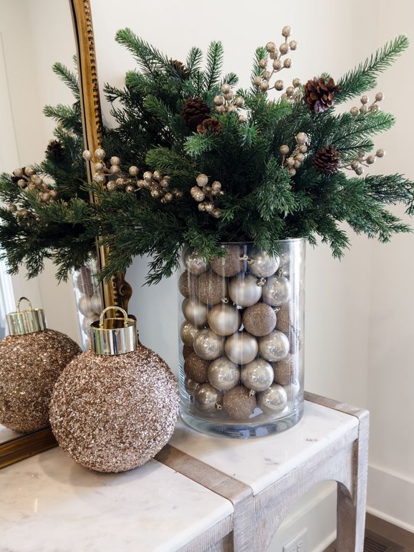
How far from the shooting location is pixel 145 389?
2.18 feet

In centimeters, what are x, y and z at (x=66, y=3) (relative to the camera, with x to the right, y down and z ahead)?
(-24, -47, 80)

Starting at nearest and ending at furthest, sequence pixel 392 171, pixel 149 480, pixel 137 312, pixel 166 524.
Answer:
pixel 166 524 → pixel 149 480 → pixel 137 312 → pixel 392 171

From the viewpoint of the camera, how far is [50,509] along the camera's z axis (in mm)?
626

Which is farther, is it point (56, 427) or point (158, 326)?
point (158, 326)

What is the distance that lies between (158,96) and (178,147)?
12 cm

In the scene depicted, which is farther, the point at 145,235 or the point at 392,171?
the point at 392,171

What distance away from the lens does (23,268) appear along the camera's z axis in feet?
2.58

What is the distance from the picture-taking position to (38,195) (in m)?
0.78

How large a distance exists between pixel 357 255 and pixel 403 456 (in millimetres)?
768

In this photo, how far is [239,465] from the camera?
72 centimetres

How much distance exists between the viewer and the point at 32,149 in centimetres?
79

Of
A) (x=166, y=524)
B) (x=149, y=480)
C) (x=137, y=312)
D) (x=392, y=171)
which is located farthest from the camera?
(x=392, y=171)

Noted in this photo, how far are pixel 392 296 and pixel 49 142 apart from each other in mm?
1283

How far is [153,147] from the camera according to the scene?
0.83 metres

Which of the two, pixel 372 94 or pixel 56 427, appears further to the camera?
pixel 372 94

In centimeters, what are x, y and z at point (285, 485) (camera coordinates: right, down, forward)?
(12, 33, 71)

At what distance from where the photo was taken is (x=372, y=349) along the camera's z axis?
67.6 inches

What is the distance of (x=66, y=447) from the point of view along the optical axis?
26.5 inches

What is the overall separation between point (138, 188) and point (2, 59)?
0.30 metres

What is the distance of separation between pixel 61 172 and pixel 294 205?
438mm

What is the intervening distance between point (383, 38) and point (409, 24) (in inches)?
4.0

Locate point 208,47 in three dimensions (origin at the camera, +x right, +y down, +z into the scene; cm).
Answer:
(0, -54, 107)
